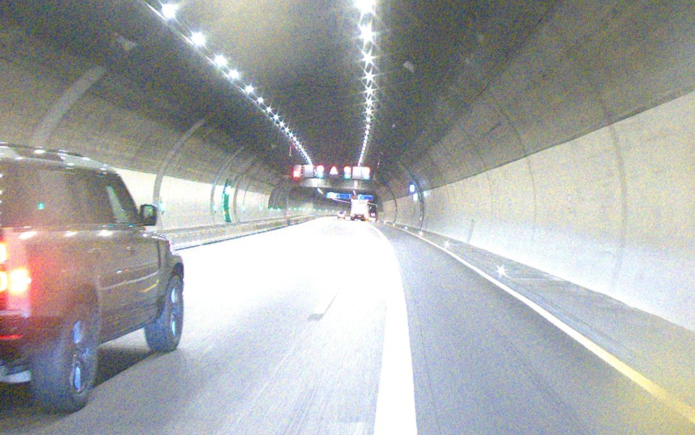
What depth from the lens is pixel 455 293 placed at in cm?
1700

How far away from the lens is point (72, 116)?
35235mm

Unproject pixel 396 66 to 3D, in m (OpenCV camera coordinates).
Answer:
(1.94, -5.66, 36.49)

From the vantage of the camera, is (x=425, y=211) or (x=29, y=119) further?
(x=425, y=211)

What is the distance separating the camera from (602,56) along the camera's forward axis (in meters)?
15.2

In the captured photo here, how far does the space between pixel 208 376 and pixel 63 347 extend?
1.74 metres

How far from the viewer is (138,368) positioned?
895cm

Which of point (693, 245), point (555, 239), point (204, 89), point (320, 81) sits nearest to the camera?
point (693, 245)

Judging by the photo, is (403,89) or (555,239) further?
(403,89)

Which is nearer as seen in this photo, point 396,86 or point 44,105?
point 44,105

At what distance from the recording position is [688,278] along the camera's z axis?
492 inches

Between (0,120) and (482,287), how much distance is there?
18330mm

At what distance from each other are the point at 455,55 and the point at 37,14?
11.5m

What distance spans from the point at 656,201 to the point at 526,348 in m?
5.50

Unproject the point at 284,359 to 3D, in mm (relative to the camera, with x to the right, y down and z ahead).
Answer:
(-622, 1360, 9483)

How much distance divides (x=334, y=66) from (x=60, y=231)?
125ft

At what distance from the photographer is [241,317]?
13.3m

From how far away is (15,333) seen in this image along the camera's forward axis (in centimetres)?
595

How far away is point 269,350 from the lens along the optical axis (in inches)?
403

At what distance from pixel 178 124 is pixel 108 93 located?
1306cm

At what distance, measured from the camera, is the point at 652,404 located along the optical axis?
7.16 meters

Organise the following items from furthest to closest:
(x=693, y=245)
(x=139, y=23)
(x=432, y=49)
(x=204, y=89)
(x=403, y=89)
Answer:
1. (x=204, y=89)
2. (x=403, y=89)
3. (x=139, y=23)
4. (x=432, y=49)
5. (x=693, y=245)

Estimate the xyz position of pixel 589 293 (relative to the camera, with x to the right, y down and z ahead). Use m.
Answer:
(4.22, 1.27, 16.02)
